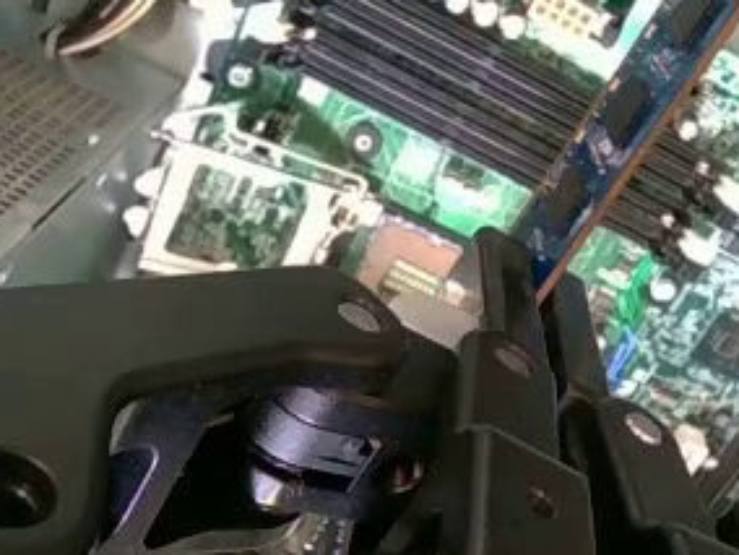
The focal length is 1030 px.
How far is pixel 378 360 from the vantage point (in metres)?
0.11

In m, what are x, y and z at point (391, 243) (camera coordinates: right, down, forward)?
(0.008, -0.011, 0.350)

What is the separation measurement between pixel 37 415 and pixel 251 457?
33 mm

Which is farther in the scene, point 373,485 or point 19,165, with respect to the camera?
point 19,165

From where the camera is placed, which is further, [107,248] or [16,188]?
[107,248]

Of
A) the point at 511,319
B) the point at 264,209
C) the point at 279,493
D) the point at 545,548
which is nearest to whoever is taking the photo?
the point at 545,548

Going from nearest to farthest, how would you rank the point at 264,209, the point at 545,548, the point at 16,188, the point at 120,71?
the point at 545,548, the point at 16,188, the point at 120,71, the point at 264,209

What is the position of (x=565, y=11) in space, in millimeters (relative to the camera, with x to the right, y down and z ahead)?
(58, -78, 301)

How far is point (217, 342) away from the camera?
3.81 inches

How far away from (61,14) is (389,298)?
5.46 inches

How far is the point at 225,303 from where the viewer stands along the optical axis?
10.3 cm

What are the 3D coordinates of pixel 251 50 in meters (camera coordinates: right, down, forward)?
(-0.034, -0.066, 0.311)

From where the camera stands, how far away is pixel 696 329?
0.35 meters

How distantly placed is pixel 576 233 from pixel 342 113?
7.63 inches

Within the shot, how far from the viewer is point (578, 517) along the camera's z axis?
9.1 centimetres

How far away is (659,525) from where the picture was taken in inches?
3.89

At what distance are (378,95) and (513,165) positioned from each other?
48 mm

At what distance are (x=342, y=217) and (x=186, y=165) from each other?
5.3 cm

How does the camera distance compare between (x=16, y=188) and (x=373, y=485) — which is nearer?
(x=373, y=485)

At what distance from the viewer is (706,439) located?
0.37m

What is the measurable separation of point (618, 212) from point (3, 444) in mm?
280

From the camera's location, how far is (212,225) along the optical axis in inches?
14.05

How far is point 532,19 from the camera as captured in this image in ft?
1.01
